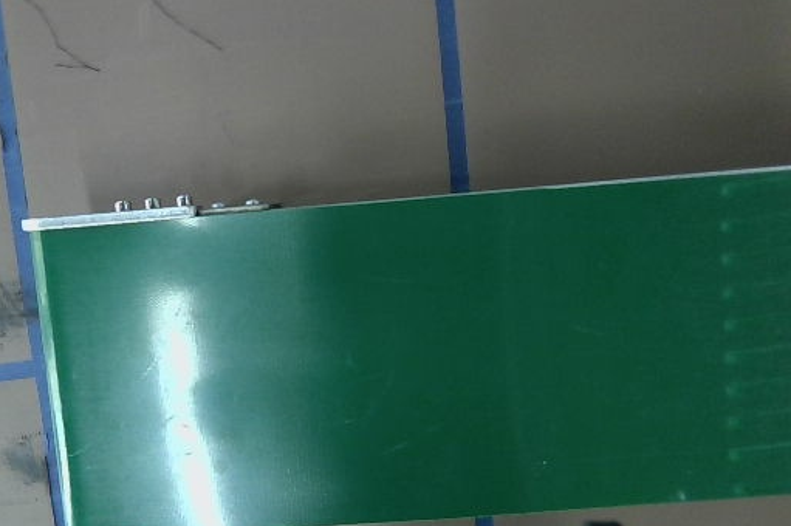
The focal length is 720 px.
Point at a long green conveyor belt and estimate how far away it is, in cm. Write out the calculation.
Position in the image: (420, 361)
Edges: (408, 200), (435, 519)
Apparent span = √((435 - 408)² + (519 - 200)²) = 320 px
Actual span ≈ 14.9 cm
Distance = focal length × actual span / apparent span = 720 × 14.9 / 320 = 33.5 cm
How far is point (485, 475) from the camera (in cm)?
33.2
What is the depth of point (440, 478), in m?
0.33
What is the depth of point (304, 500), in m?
0.34
